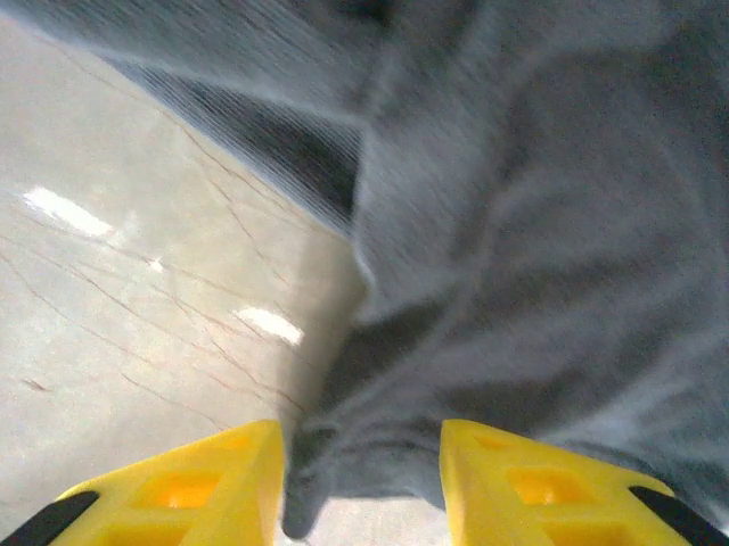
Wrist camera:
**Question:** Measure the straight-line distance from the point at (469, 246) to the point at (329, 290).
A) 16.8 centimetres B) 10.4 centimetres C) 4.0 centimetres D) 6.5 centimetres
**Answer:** C

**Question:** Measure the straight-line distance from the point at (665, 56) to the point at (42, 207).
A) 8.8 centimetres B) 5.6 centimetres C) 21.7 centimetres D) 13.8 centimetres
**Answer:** D

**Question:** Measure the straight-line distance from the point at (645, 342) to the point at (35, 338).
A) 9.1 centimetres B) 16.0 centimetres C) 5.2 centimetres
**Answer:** B

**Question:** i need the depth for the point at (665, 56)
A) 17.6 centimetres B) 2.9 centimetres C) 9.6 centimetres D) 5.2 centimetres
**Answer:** C

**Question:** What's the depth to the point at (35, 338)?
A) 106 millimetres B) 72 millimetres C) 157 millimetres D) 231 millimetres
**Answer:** A

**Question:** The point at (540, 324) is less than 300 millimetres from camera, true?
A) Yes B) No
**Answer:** A

